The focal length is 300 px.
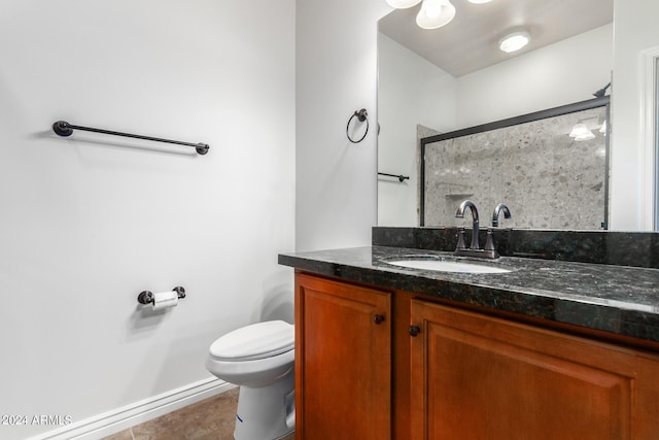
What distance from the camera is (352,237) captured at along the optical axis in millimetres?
1674

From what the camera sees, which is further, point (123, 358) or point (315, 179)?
point (315, 179)

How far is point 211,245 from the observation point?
1.68m

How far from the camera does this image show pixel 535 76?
1.10 meters

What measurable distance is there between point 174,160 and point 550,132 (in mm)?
1667

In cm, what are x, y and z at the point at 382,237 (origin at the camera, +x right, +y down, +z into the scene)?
(27, 9, 152)

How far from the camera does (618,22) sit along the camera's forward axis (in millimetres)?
933

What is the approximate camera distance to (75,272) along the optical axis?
129cm

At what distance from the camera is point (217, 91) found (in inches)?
67.0

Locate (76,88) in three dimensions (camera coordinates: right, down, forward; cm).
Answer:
(-109, -57, 128)

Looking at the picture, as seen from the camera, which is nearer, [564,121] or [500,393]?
[500,393]

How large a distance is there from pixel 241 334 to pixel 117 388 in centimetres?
61

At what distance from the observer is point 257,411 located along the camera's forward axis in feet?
4.34

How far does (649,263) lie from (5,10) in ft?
7.71

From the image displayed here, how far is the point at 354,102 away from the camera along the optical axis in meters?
1.67

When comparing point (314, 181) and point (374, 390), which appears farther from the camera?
point (314, 181)

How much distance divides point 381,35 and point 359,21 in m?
0.21

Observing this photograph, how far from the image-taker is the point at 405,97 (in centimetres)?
148

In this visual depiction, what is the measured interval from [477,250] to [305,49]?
168cm

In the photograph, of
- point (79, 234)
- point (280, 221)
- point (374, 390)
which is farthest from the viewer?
point (280, 221)

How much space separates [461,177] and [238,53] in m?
1.47

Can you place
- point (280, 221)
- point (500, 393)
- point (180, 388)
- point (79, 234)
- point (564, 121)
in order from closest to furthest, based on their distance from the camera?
1. point (500, 393)
2. point (564, 121)
3. point (79, 234)
4. point (180, 388)
5. point (280, 221)

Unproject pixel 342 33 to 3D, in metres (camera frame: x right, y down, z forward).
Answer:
(0.07, -1.08, 1.73)
